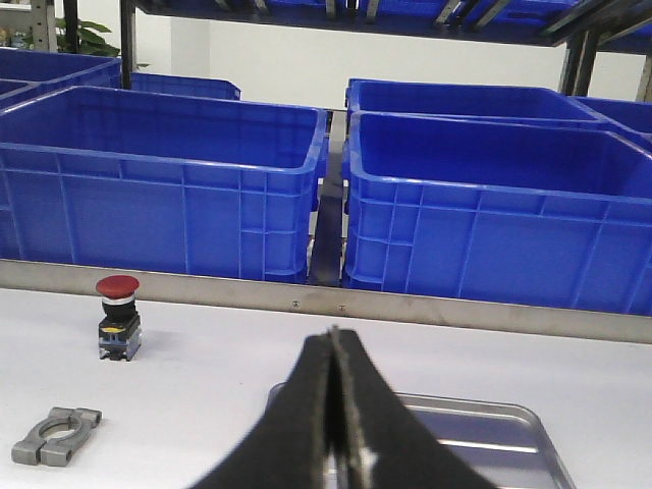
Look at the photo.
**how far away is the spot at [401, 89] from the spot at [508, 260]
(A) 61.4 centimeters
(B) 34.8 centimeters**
(A)

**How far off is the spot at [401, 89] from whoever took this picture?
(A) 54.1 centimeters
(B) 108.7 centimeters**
(B)

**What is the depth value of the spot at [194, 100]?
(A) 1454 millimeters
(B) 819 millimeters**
(B)

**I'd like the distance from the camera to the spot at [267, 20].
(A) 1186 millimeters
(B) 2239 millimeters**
(B)

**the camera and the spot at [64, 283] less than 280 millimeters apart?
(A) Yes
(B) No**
(B)

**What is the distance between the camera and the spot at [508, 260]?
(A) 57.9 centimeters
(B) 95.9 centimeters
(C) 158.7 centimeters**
(A)

